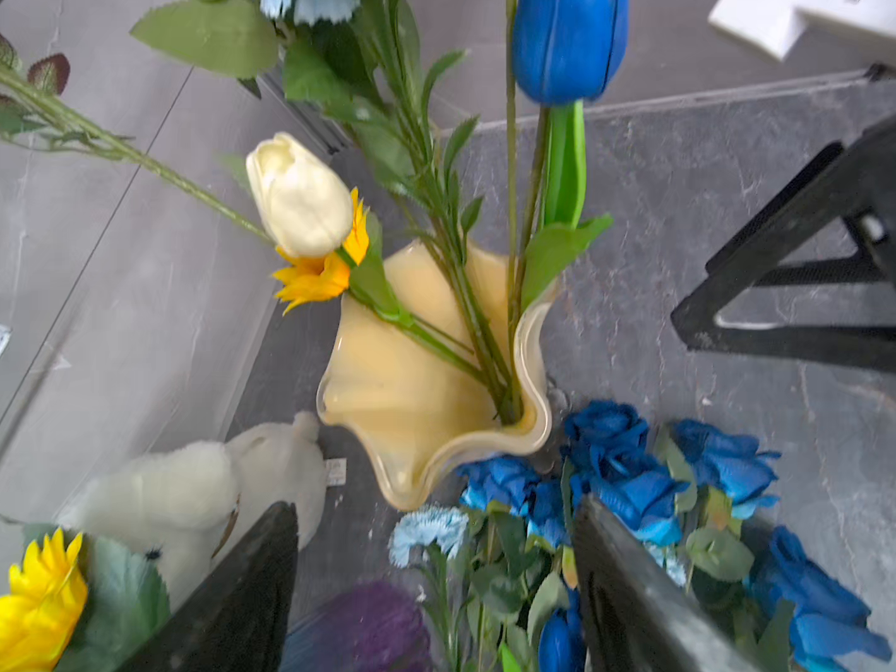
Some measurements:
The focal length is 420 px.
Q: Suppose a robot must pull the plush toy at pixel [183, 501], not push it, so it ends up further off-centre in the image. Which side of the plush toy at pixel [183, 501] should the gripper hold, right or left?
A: Left
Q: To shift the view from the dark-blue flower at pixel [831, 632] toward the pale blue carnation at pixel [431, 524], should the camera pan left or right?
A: Left
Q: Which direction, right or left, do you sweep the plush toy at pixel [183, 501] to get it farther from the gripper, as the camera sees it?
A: Left
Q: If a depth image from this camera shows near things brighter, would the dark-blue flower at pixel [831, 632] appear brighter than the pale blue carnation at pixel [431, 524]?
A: Yes
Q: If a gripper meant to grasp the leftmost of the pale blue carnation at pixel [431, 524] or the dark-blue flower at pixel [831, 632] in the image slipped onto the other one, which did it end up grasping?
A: The dark-blue flower
